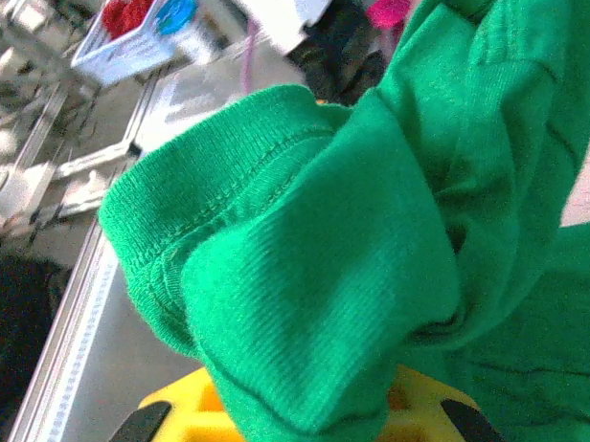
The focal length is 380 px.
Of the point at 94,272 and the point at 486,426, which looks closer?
the point at 486,426

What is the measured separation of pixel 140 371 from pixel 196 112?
45.3 centimetres

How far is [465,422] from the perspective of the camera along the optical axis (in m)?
0.06

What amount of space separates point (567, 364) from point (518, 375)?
32 mm

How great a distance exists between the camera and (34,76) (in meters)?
2.66

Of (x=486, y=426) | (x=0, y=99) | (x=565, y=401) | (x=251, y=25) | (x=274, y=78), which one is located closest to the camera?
(x=486, y=426)

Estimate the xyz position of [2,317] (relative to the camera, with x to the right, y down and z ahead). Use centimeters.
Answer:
(-53.9, 17.7, 68.9)

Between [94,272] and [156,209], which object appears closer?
[156,209]

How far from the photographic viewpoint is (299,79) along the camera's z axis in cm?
58.5

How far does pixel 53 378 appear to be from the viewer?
562 mm

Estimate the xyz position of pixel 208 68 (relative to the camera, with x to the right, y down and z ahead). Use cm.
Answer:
(-17.5, -30.9, 75.6)

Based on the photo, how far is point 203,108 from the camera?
0.69 meters

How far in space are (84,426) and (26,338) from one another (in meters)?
0.32

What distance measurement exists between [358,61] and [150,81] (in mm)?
653

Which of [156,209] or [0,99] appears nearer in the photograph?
[156,209]

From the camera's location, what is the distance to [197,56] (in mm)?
745

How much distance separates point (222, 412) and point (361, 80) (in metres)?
0.41

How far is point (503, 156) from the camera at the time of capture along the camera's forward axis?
0.10 metres

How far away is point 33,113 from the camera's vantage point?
2.67 m

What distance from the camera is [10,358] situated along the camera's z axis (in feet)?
2.22

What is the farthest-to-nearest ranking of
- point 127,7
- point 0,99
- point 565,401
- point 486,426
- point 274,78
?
point 0,99 > point 127,7 > point 274,78 > point 565,401 > point 486,426

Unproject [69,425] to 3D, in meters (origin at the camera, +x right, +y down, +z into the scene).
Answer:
(-0.302, 0.274, 0.500)

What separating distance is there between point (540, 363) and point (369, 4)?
0.55 meters
